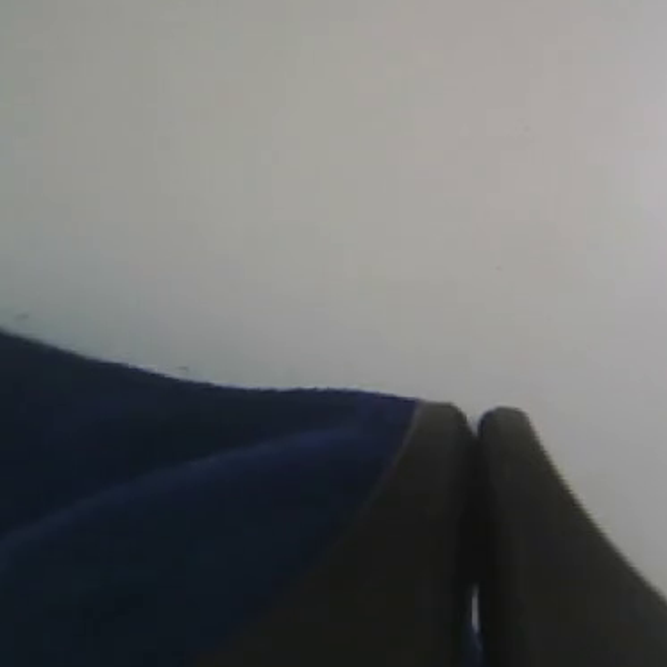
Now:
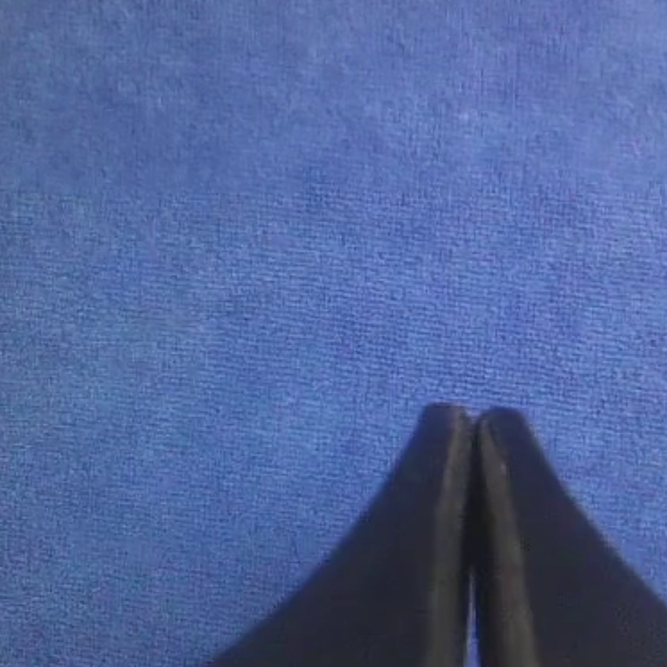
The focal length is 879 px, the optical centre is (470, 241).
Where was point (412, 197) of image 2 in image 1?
[277, 298]
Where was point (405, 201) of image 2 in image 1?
[273, 300]
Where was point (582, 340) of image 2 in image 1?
[363, 374]
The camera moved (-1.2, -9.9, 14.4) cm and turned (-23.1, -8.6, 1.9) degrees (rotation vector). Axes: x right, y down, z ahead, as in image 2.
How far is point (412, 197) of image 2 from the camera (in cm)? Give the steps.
In image 1: (277, 298)
Lens distortion: small
Without the rotation = (277, 298) rotated by (23.1, 8.6, -1.9) degrees = (403, -62)
Parallax in y = -62 - 197 = -259 px
Pixels from centre = -62 - 241 = -303 px
Depth = (focal length × move down - pixels from centre × move ahead) / parallax = (879 × (-9.9) - (-303) × 14.4) / (-259) = (-8702.1 - (-4363.2)) / (-259) = -4338.9 / (-259) = 16.8 cm
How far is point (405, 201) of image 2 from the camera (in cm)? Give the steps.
In image 1: (273, 300)
Lens distortion: small
Without the rotation = (273, 300) rotated by (23.1, 8.6, -1.9) degrees = (399, -59)
Parallax in y = -59 - 201 = -260 px
Pixels from centre = -59 - 241 = -300 px
Depth = (focal length × move down - pixels from centre × move ahead) / parallax = (879 × (-9.9) - (-300) × 14.4) / (-260) = (-8702.1 - (-4320)) / (-260) = -4382.1 / (-260) = 16.9 cm
